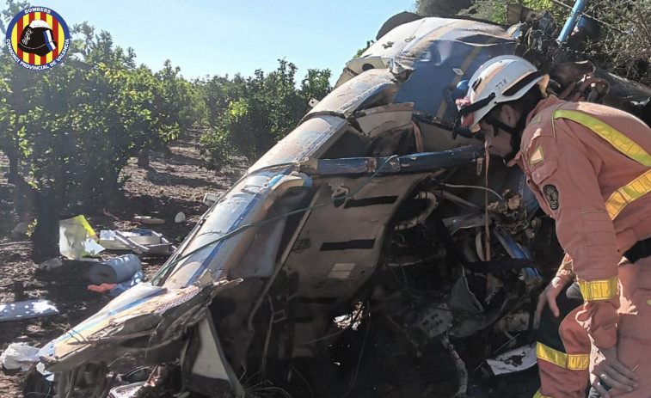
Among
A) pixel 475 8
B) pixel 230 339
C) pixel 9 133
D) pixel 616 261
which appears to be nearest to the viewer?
pixel 616 261

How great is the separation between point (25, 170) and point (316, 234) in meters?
10.4

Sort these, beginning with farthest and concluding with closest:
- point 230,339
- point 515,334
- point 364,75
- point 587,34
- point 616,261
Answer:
point 587,34, point 364,75, point 515,334, point 230,339, point 616,261

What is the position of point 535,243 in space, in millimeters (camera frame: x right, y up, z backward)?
(1561, -333, -4078)

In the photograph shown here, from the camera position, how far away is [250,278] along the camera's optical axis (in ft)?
9.97

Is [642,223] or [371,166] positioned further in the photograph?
[371,166]

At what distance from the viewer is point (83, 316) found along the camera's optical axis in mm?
5367

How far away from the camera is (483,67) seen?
2586mm

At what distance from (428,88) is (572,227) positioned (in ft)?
9.42

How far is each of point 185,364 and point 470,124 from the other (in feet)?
5.80

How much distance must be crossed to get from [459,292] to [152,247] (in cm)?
468

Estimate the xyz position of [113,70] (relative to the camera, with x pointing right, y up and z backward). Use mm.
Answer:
(-3645, 2199, -9406)

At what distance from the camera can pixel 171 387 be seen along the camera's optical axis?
110 inches

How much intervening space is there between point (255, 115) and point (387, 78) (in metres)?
10.7

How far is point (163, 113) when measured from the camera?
12.8 metres

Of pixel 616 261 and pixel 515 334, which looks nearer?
pixel 616 261

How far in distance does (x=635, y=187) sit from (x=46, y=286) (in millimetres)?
6015

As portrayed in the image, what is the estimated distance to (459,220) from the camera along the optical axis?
3963mm

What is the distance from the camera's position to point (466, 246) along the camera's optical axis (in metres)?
4.04

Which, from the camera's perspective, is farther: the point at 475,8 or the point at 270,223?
the point at 475,8

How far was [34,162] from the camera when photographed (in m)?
7.68

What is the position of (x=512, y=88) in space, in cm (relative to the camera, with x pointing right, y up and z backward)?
(79, 46, -230)

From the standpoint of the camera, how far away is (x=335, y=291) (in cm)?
400
